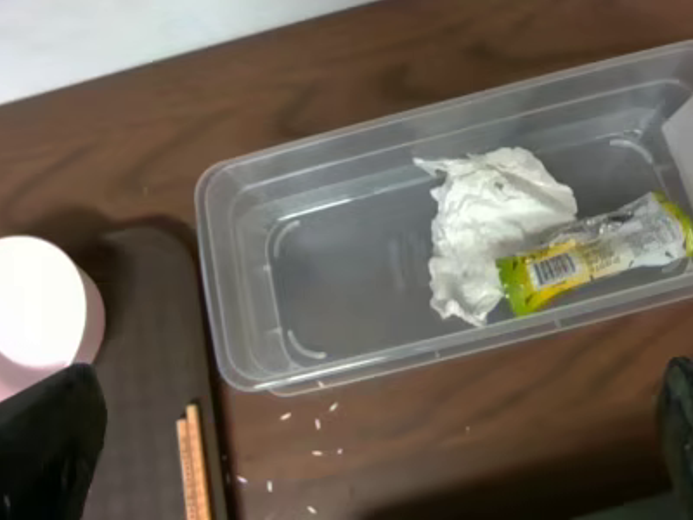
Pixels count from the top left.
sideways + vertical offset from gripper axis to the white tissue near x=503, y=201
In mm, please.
Aligning the claw with the white tissue near x=503, y=201 in the gripper's frame takes 88 millimeters to the right and 84 millimeters down.

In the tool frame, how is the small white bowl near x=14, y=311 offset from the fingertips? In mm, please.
The gripper should go 264 millimeters to the left, 171 millimeters down and 269 millimeters forward.

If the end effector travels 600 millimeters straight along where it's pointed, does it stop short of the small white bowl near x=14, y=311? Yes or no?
no

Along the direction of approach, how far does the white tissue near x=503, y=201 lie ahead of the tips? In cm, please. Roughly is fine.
Still 27 centimeters.

